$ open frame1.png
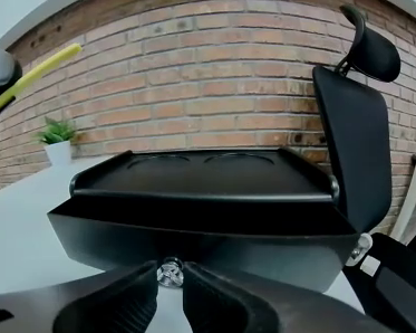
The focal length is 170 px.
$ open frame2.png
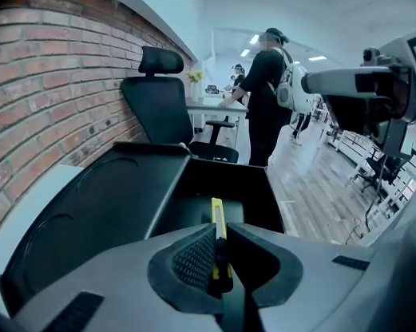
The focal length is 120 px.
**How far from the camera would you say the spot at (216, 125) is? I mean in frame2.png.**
around 96.2 cm

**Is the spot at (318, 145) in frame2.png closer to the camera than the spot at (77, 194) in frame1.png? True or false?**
false

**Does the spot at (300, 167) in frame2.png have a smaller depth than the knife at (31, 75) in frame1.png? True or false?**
false

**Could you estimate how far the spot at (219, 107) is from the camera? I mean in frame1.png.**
around 58.2 cm

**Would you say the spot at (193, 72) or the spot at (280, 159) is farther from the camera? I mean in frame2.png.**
the spot at (280, 159)

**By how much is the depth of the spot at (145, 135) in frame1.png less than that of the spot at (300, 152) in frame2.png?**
143.3 cm

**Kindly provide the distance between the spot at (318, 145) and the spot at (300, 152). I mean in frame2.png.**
around 106.5 cm

